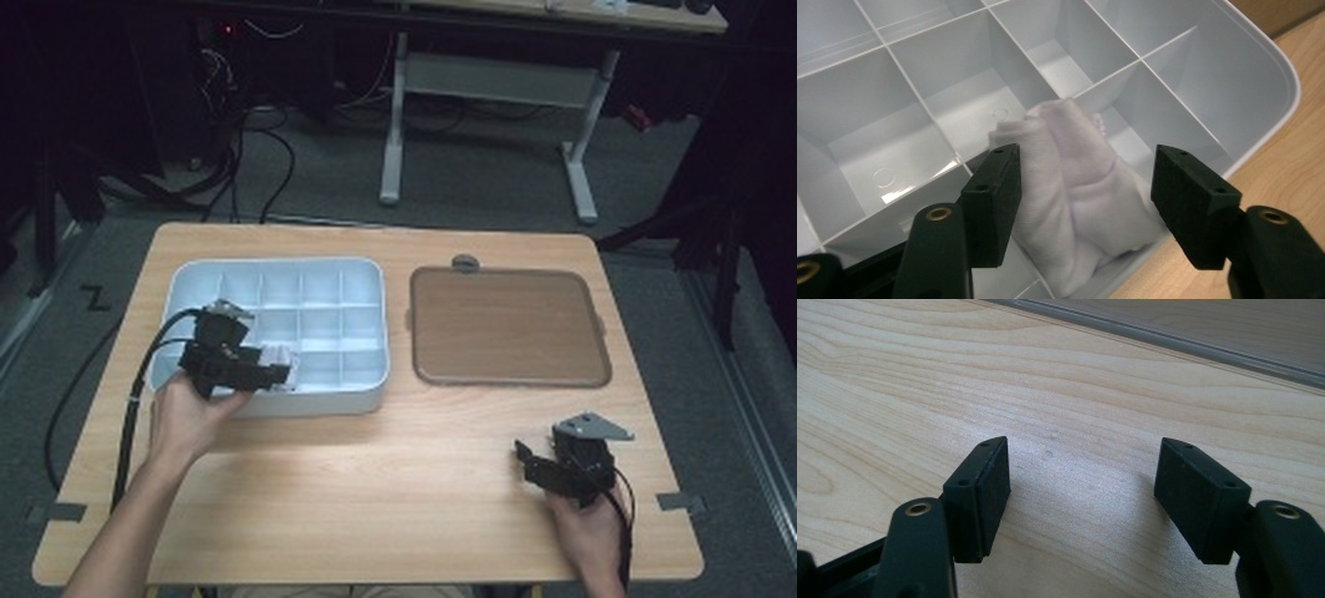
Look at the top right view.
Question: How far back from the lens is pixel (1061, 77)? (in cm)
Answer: 27.5 cm

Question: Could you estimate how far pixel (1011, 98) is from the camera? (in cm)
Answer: 25.2 cm

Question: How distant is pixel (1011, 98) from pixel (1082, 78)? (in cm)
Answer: 7.7 cm

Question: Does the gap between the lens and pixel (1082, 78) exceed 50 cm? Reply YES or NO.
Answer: NO

